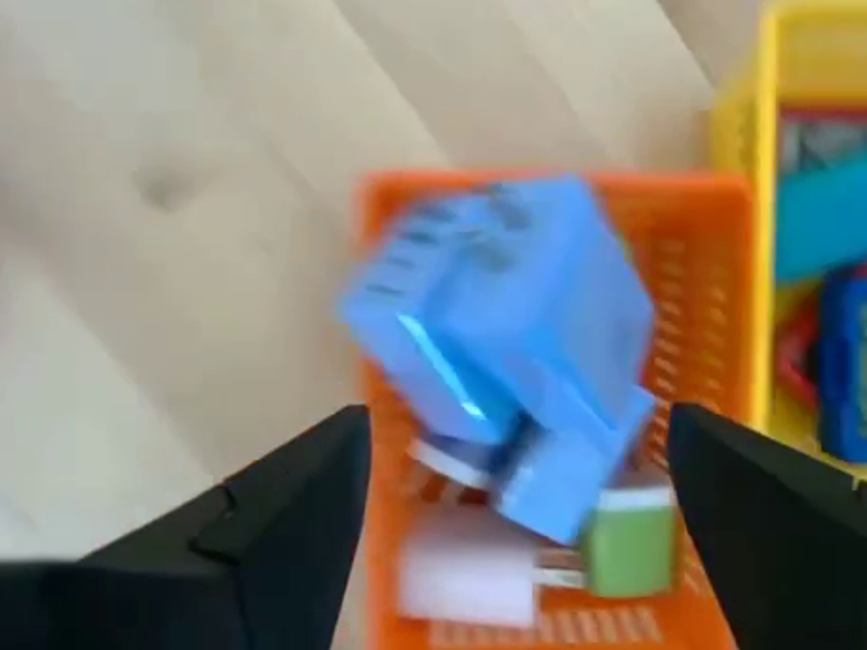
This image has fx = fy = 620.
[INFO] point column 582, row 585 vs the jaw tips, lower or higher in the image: lower
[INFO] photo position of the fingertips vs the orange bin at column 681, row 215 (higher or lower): lower
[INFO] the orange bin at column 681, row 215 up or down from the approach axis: up
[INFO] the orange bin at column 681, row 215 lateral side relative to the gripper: right
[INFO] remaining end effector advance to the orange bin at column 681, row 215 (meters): 0.098
